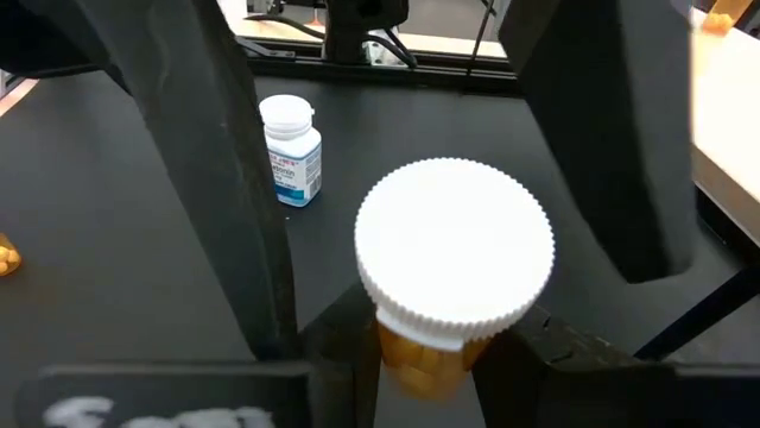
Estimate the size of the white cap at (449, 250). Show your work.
Actual span ~ 2.8 cm
Opposite edges: (365, 285), (543, 212)
Span in pixels = sqrt((543 - 365)**2 + (285 - 212)**2) = 192 px
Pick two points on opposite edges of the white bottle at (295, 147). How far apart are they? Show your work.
Actual span ~ 8.8 cm
Opposite edges: (285, 96), (306, 203)
Span in pixels = sqrt((306 - 285)**2 + (203 - 96)**2) = 109 px
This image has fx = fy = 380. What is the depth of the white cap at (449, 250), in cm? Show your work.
Depth = focal length * actual span / span in pixels = 380 * 2.8 / 192 = 5.5 cm
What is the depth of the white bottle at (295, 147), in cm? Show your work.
Depth = focal length * actual span / span in pixels = 380 * 8.8 / 109 = 30.7 cm
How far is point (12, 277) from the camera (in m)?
0.257
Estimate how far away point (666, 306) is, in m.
0.309
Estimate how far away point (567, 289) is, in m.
0.309
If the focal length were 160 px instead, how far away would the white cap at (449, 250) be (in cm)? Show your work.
Depth = focal length * actual span / span in pixels = 160 * 2.8 / 192 = 2.3 cm
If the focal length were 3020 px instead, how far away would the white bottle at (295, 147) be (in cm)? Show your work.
Depth = focal length * actual span / span in pixels = 3020 * 8.8 / 109 = 243.8 cm
